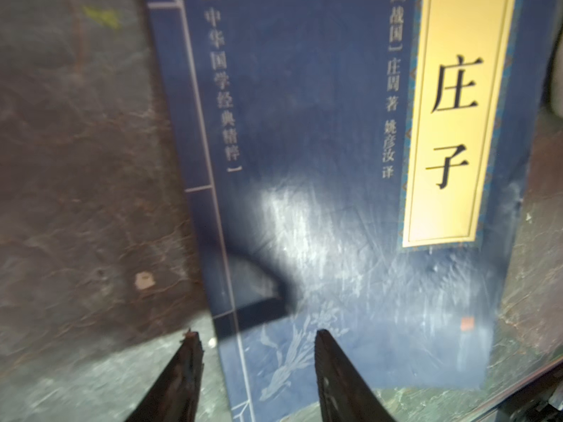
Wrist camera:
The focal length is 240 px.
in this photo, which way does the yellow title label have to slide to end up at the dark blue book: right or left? left
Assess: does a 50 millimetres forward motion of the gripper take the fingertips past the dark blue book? Yes.
